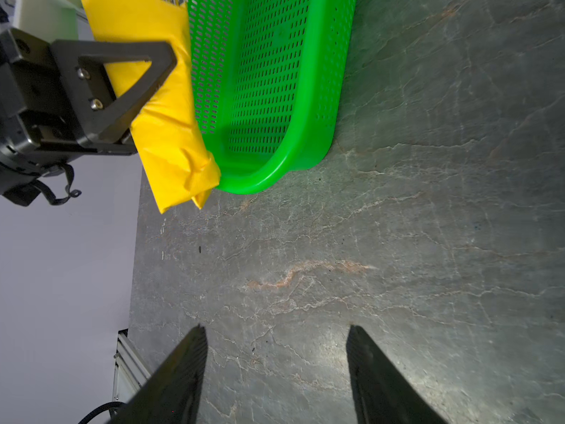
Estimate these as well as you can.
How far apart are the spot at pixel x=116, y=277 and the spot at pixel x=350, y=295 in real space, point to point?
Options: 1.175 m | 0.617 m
0.617 m
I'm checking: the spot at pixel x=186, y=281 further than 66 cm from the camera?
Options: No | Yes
No
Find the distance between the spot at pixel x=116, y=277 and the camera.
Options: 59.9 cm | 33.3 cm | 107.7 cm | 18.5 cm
59.9 cm
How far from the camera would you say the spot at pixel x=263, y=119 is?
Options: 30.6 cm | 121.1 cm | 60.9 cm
30.6 cm
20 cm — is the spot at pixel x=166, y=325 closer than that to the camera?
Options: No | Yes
No
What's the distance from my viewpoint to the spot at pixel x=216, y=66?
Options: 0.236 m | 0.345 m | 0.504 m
0.345 m
